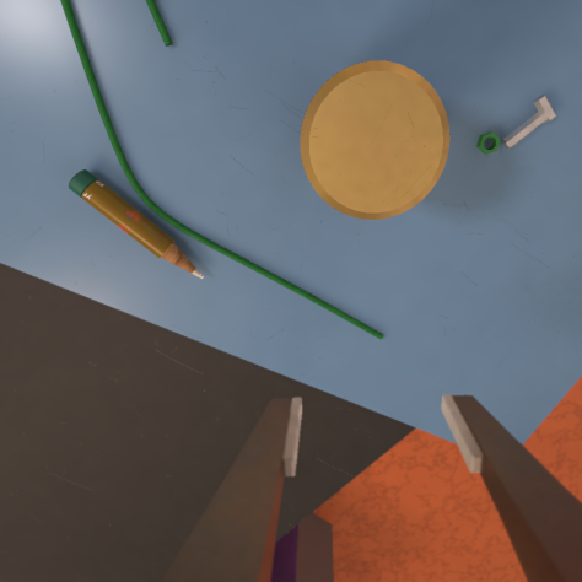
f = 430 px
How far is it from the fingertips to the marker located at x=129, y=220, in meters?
0.256 meters
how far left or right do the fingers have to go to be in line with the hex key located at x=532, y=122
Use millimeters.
right: 127 millimeters
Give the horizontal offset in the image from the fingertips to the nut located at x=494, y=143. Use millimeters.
right: 105 millimeters
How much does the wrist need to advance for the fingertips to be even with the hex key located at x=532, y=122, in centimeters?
21.3 centimeters
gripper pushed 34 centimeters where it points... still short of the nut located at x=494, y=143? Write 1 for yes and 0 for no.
0
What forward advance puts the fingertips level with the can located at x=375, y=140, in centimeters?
9.8 centimeters
